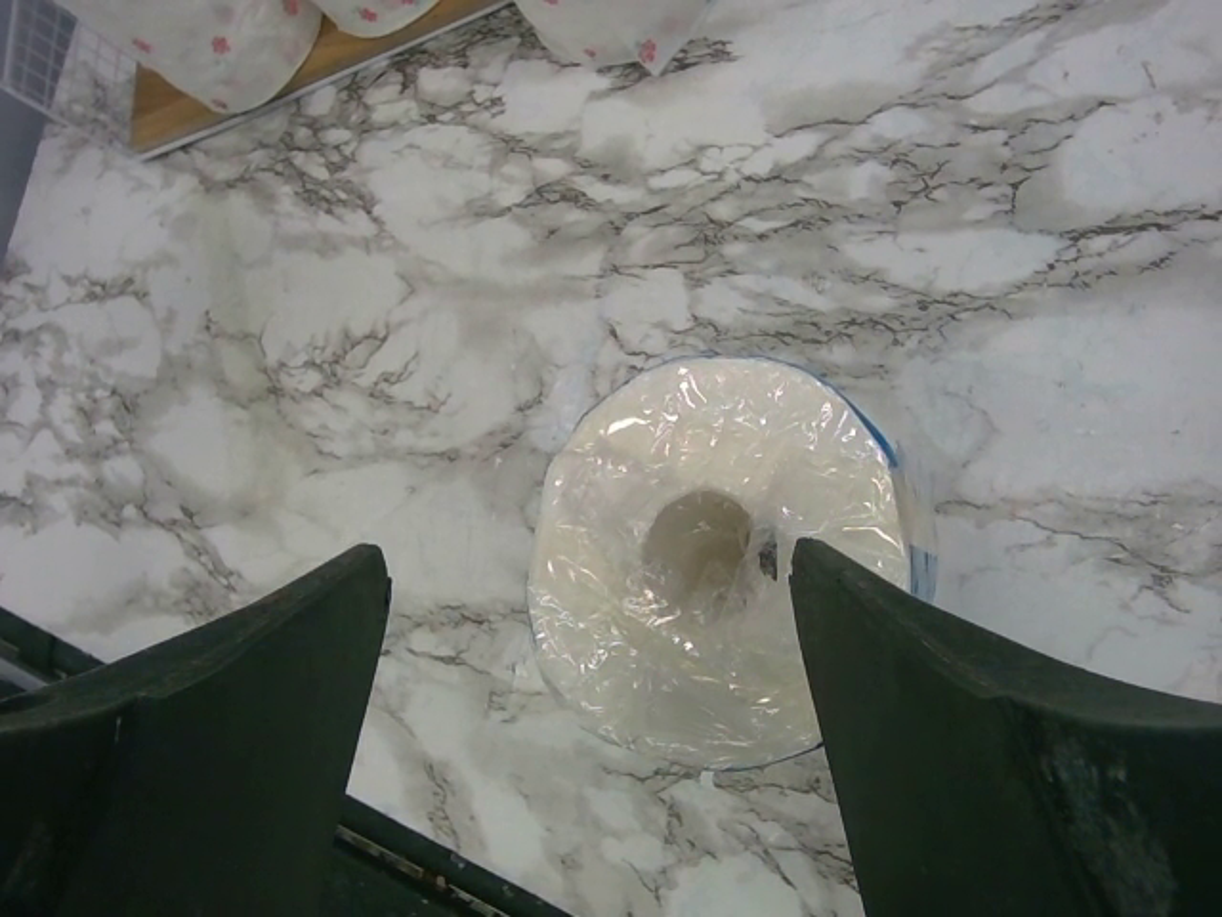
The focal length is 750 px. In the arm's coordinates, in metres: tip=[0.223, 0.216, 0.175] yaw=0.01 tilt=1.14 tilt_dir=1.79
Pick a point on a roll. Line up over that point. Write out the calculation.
Roll: at (684, 488)
Where the gripper would land: (681, 579)
Error right in the picture ≈ 0.002 m
Error up in the picture ≈ 0.024 m
Picture right, in the arm's axes = (cos(yaw), sin(yaw)) = (cos(0.01), sin(0.01)) = (1.000, 0.010)
Picture up, in the arm's axes = (-sin(yaw), cos(yaw)) = (-0.010, 1.000)
Move = error right × picture right + error up × picture up = 0.002 × (1.000, 0.010) + 0.024 × (-0.010, 1.000) = (0.002, 0.024) m
Target = tip + move = (0.223, 0.216) + (0.002, 0.024) = (0.225, 0.240) m
Distance to move = √(0.002² + 0.024²) = 0.024 m
Already lined up (within 0.02 m)? 0.024 ≥ 0.02, so no
